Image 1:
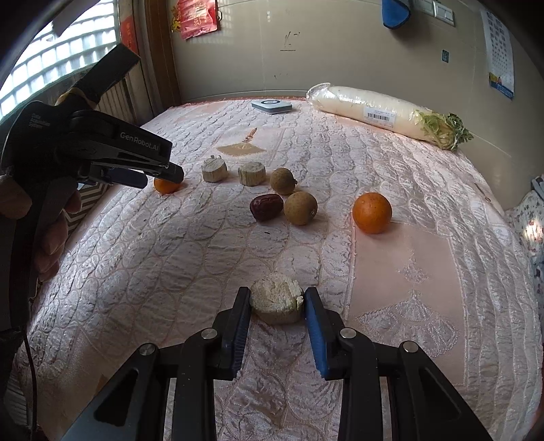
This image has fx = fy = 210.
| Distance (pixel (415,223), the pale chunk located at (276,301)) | 150 millimetres. |
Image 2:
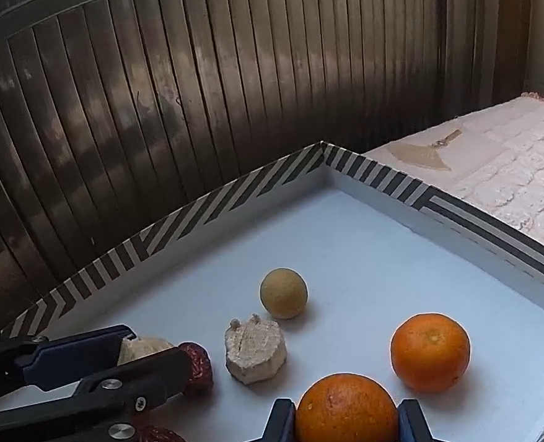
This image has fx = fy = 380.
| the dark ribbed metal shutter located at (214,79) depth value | 357 millimetres. |
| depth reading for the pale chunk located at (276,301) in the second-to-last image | 112 millimetres. |
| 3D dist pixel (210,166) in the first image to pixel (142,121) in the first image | 673 millimetres. |
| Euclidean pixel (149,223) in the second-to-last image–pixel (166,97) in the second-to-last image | 771 millimetres. |
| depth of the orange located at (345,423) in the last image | 92 millimetres. |
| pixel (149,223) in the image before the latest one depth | 184 millimetres. |
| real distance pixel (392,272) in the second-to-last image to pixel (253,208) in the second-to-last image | 120 millimetres. |
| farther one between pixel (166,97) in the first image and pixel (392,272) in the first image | Pixel (166,97) in the first image. |
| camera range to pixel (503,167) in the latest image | 296 millimetres. |
